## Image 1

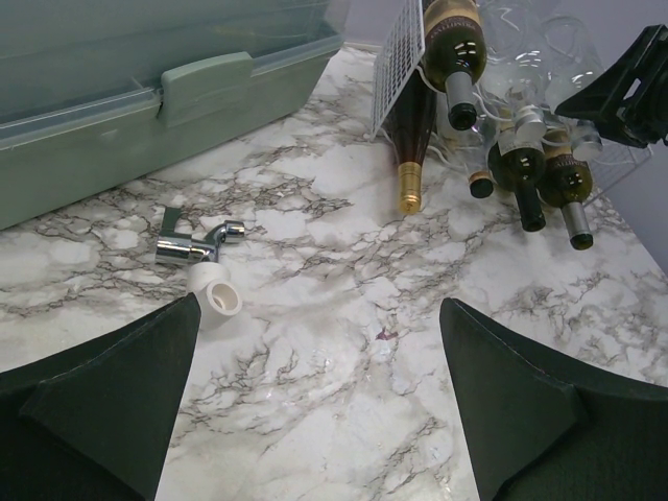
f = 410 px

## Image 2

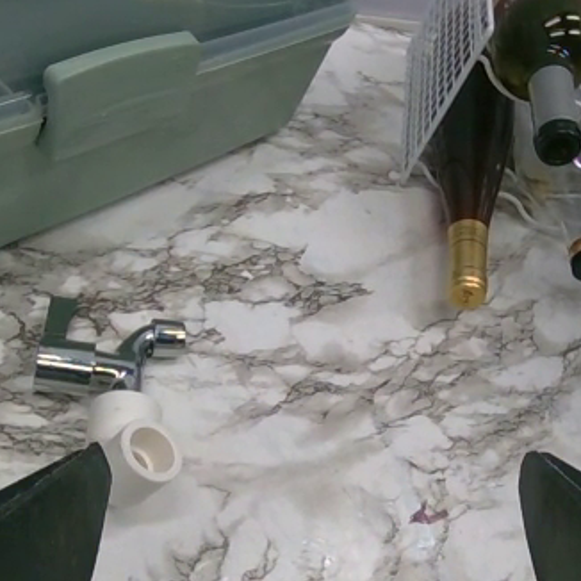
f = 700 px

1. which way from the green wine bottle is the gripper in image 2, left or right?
left
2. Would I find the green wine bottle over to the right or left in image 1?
right
